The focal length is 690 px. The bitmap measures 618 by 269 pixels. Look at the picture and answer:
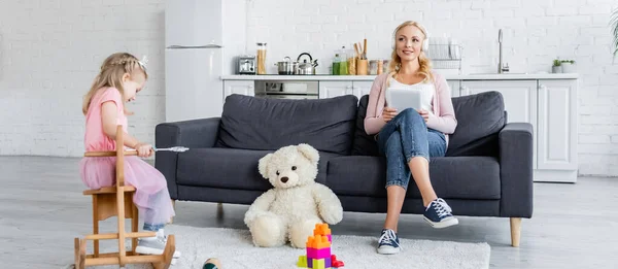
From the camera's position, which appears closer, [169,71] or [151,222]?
[151,222]

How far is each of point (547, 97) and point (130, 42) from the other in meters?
4.20

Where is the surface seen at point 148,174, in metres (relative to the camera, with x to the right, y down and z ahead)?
(-0.63, 0.16, 2.73)

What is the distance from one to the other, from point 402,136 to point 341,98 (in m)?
0.95

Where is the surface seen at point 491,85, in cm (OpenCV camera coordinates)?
(150, -41, 568)

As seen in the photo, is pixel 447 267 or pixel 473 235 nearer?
pixel 447 267

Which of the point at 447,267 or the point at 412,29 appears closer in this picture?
the point at 447,267

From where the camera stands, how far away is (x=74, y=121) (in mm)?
7539

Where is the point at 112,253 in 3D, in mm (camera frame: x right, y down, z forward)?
(-795, 480, 2803)

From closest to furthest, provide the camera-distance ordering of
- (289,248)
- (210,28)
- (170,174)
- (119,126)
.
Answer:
(119,126), (289,248), (170,174), (210,28)

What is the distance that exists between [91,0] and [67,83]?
37.2 inches

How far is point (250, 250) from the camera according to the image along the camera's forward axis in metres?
3.07

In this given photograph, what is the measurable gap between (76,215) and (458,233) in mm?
2177

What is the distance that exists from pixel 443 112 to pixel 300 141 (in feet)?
2.79

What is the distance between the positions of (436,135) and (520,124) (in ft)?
1.79

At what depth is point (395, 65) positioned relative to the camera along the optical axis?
3.68 meters

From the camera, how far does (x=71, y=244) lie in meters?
3.26

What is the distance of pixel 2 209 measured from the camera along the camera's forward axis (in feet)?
13.9

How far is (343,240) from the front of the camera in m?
3.27

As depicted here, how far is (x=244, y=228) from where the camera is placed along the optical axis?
12.1 ft

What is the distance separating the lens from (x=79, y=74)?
7449mm

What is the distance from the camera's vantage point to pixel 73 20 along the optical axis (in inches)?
292

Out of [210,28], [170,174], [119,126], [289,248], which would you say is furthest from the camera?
[210,28]
